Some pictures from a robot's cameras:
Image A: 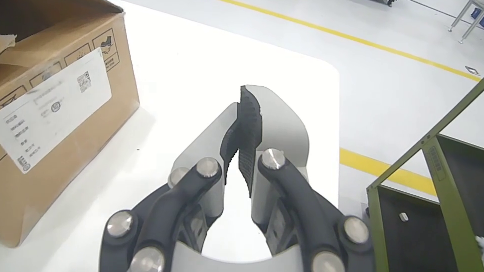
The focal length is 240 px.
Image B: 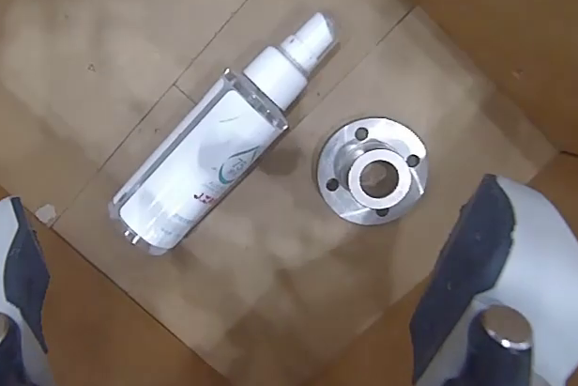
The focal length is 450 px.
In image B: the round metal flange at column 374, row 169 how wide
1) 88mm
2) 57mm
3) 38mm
2
